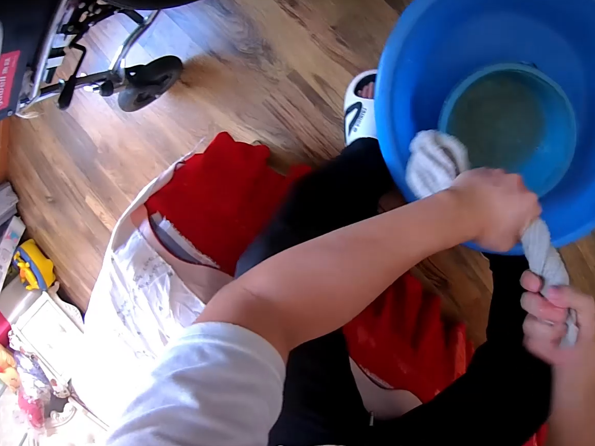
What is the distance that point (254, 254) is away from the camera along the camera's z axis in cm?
32.7

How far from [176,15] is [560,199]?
1.082 m

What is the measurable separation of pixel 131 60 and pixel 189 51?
0.741 ft

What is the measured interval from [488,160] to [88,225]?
154.7 cm

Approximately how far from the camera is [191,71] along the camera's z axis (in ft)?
2.418

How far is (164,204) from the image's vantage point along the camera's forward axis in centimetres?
43.1

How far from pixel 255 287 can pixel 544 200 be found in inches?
27.49

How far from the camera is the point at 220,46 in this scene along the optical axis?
0.674m

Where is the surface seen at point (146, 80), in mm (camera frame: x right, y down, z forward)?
(-350, -311, 593)

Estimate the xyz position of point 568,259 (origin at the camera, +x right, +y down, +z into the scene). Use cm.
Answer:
(82.5, 12.0, 70.0)

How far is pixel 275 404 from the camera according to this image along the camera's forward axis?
0.616 feet

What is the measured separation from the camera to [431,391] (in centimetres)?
59.2

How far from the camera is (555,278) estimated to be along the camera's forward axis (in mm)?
227

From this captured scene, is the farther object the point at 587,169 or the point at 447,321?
the point at 447,321

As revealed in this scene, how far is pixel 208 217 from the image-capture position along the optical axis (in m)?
0.483

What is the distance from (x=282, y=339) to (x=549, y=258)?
0.885 ft

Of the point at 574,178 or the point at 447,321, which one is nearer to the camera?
the point at 574,178

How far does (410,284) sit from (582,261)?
595mm

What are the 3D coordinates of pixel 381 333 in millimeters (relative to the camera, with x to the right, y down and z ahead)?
(176, 241, 634)

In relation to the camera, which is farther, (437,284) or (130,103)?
(437,284)

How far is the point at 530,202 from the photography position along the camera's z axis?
0.830 ft
